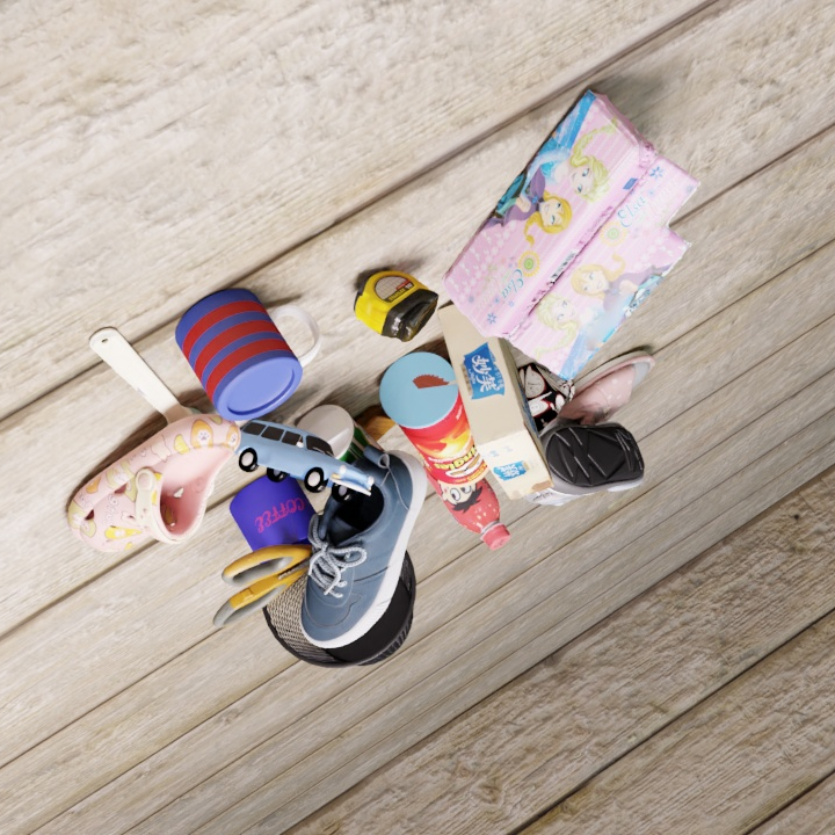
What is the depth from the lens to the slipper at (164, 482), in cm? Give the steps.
Opposite edges: (82, 539), (239, 428)
Real size across the view: about 17.1 cm
Size in the image = sqrt((239 - 82)^2 + (539 - 428)^2) = 192 px
Focal length: about 1060 px
Distance = focal length * real size / size in the image = 1060 * 17.1 / 192 = 94.4 cm
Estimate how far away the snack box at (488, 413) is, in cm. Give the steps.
Opposite edges: (454, 304), (514, 499)
Real size across the view: about 21.3 cm
Size in the image = sqrt((514 - 454)^2 + (499 - 304)^2) = 204 px
Distance = focal length * real size / size in the image = 1060 * 21.3 / 204 = 110.7 cm
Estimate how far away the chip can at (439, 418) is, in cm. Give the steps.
Opposite edges: (407, 353), (451, 486)
Real size across the view: about 15.3 cm
Size in the image = sqrt((451 - 407)^2 + (486 - 353)^2) = 140 px
Distance = focal length * real size / size in the image = 1060 * 15.3 / 140 = 115.8 cm
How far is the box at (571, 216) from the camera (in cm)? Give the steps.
Opposite edges: (642, 136), (485, 337)
Real size across the view: about 22.5 cm
Size in the image = sqrt((642 - 485)^2 + (337 - 136)^2) = 255 px
Distance = focal length * real size / size in the image = 1060 * 22.5 / 255 = 93.5 cm
